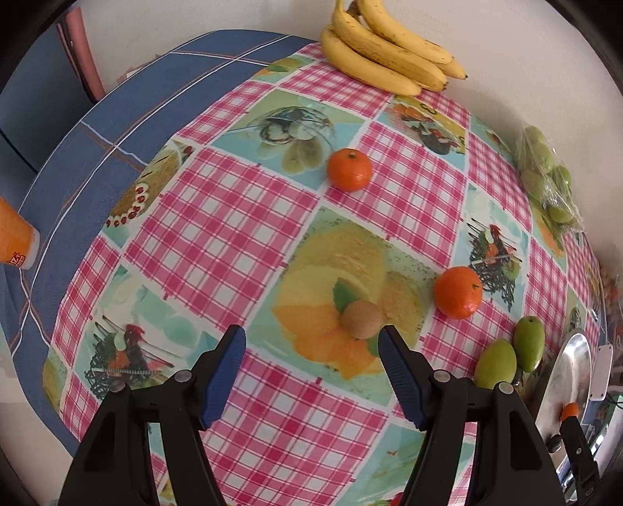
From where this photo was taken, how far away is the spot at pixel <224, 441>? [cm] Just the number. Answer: 12.5
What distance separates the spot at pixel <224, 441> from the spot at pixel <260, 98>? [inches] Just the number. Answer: 12.8
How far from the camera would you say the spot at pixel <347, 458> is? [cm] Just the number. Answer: 13.1
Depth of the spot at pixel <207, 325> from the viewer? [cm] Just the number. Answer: 14.9
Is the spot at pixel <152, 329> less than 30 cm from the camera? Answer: yes
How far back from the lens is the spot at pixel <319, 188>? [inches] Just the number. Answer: 7.4
